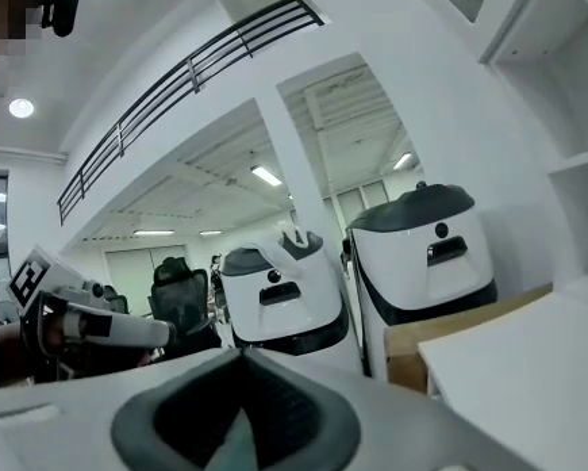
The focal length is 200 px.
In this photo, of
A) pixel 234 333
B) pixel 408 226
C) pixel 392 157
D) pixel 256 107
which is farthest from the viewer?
pixel 392 157

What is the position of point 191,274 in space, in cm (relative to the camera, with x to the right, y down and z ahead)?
(-76.7, 29.2, 138.3)

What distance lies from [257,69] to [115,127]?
2.684m

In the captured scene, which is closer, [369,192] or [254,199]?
[254,199]

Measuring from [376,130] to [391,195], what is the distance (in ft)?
9.419

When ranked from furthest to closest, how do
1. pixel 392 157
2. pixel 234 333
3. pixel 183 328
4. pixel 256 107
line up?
pixel 392 157, pixel 256 107, pixel 183 328, pixel 234 333

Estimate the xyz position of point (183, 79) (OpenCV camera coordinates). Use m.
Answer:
(-1.329, -2.121, 2.071)

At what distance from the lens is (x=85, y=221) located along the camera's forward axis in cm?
240.1

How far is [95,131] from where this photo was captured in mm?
2532

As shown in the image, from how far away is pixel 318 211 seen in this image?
1.593 meters

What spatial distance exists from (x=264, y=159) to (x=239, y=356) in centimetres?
362.7

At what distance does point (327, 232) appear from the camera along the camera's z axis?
5.158 feet

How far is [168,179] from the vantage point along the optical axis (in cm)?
283.7

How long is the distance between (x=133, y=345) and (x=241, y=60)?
278.1 centimetres

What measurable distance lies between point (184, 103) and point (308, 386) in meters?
2.656

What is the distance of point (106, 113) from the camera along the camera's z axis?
2457mm

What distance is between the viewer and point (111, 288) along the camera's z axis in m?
1.586

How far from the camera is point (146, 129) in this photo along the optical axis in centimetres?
220.5

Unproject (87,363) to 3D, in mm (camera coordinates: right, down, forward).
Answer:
(-192, 125, 109)

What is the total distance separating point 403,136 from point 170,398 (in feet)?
18.224

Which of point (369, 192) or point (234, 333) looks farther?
point (369, 192)

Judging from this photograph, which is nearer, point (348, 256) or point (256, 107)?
point (348, 256)

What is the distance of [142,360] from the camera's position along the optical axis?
136mm
